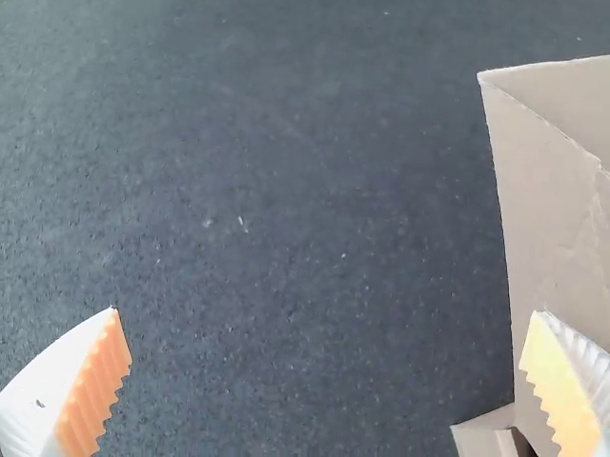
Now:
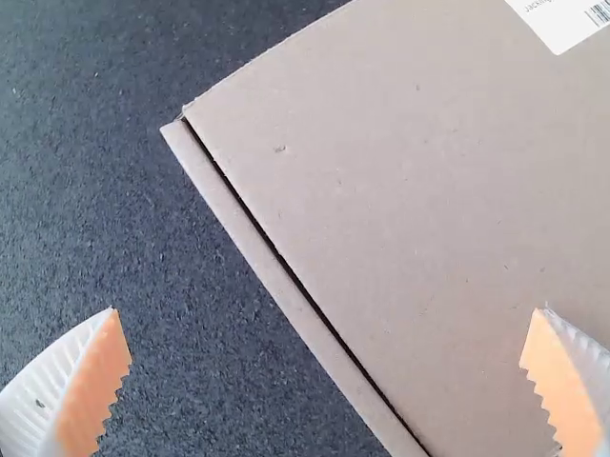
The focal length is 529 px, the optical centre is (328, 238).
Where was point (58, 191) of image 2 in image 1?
[286, 356]
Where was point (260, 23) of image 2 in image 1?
[498, 272]
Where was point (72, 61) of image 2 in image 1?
[316, 224]
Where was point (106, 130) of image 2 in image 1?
[347, 320]
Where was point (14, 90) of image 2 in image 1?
[239, 219]
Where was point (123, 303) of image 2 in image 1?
out of view
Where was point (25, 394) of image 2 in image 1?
on the gripper
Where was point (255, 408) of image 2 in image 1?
out of view
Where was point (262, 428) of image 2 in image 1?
out of view
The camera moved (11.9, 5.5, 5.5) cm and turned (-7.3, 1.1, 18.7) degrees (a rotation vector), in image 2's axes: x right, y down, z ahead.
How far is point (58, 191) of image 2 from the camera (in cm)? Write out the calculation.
In image 1: (286, 356)
Lens distortion: too large to triangulate
Depth by eye ≈ 22.3 cm
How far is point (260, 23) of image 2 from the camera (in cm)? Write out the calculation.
In image 1: (498, 272)
Lens distortion: too large to triangulate
Depth by eye ≈ 23.2 cm
